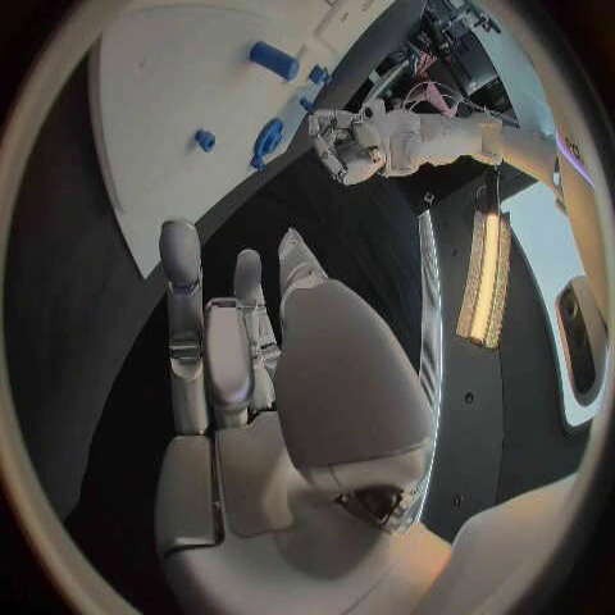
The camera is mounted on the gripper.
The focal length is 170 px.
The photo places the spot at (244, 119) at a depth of 0.155 metres.
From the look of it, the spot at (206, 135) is 0.109 metres from the camera.
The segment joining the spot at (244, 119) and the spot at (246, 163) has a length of 0.103 metres.
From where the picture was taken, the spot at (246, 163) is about 0.252 metres away.
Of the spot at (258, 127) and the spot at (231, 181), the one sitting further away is the spot at (231, 181).
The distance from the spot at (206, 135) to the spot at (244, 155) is 0.135 metres.
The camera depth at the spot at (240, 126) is 0.159 metres.
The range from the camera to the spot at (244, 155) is 0.224 metres.
